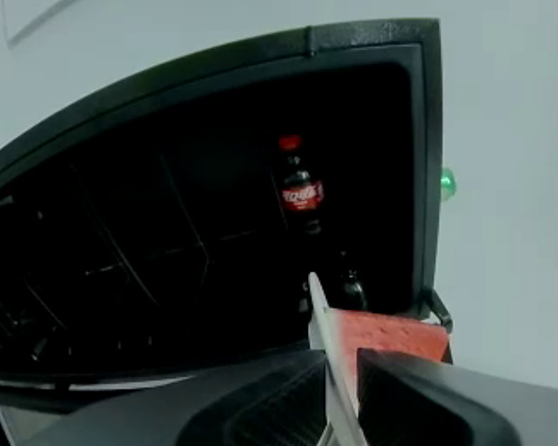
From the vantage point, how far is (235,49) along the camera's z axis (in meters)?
0.18

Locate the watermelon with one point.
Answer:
(395, 338)

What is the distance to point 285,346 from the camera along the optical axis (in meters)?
0.34

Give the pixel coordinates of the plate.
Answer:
[341, 369]

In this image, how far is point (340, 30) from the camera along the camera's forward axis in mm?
168

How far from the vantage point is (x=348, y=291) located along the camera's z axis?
368 mm

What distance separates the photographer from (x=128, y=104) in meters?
0.21

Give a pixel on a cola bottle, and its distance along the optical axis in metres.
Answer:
(297,185), 0.349 metres

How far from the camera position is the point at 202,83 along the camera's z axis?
198 mm
